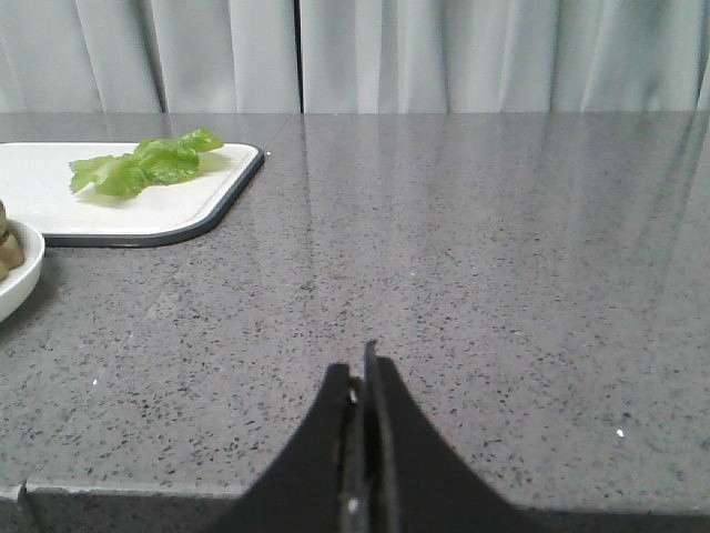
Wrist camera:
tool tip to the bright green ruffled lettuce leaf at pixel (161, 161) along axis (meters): 0.38
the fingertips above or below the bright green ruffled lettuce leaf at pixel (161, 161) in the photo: below
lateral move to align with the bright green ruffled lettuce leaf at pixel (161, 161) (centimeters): left 17
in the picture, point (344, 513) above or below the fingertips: below
